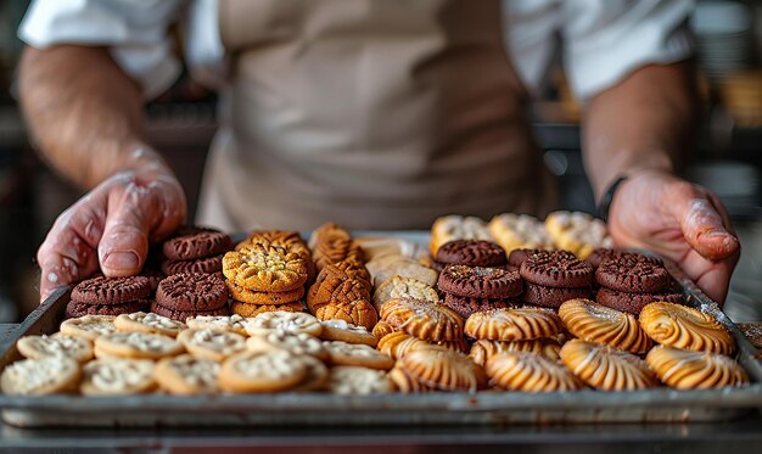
<question>Before I go further, how long is the round golden cookie located at x=606, y=366? Reply in plain English.</question>
<answer>It's 6.1 centimetres long.</answer>
<question>How big is the cookie located at x=695, y=369 along its longest side? Reply in plain English.</question>
<answer>Somewhere around 6.2 centimetres.</answer>
<question>Give me the depth of the round golden cookie located at x=606, y=366. Reply in plain English.</question>
<answer>79.4 centimetres from the camera.</answer>
<question>longest dimension the chocolate cookie located at x=480, y=281
Reply in plain English.</question>
<answer>around 5.7 centimetres</answer>
